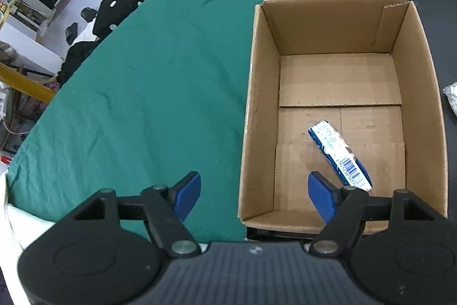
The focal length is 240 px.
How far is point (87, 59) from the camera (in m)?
0.452
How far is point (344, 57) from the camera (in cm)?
25.5
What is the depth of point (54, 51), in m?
1.507
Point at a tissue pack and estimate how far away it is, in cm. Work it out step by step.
Pixel: (339, 157)
Opposite edges: (330, 165), (351, 150)
Size in pixels = √((351 - 330)² + (165 - 150)²) = 26 px
True size ≈ 2.0 cm
Depth = focal length · true size / size in pixels = 240 · 2.0 / 26 = 18.5 cm
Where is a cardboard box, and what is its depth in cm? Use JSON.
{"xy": [433, 109], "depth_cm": 14.4}
